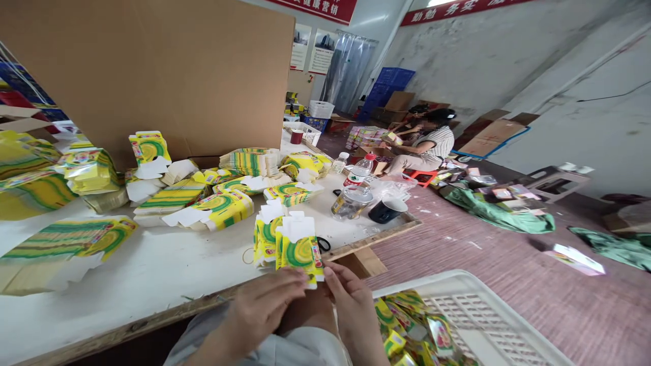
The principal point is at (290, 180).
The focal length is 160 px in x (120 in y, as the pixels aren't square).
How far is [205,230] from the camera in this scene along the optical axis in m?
0.428

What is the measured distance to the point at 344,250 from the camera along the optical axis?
0.409 m

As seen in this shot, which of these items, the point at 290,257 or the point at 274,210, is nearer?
the point at 290,257

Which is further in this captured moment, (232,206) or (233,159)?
(233,159)

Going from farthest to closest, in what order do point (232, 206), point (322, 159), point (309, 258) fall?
point (322, 159) > point (232, 206) > point (309, 258)

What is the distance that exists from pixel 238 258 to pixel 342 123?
3.810 meters

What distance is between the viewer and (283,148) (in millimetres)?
1038

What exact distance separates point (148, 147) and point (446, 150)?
2246 millimetres

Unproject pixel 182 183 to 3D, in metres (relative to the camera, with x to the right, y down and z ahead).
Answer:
(-0.340, 0.013, 0.498)

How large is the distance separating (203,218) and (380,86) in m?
5.177

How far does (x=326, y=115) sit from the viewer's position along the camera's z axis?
2753mm

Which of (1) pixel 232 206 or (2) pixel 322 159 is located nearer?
(1) pixel 232 206

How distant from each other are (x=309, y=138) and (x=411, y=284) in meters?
1.390

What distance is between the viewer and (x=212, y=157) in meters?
0.631

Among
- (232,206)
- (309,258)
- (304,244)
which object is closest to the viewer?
(309,258)

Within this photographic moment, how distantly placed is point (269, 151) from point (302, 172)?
5.97 inches

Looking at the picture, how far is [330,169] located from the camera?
757mm

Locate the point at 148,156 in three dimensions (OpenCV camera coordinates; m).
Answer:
(-0.398, -0.088, 0.443)

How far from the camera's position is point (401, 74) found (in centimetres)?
368.7

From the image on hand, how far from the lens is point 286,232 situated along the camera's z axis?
35.3 cm

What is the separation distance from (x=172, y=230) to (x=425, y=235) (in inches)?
67.50

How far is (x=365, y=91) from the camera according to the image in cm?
497.3

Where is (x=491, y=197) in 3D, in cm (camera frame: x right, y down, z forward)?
(214.5, 24.9, 168.9)
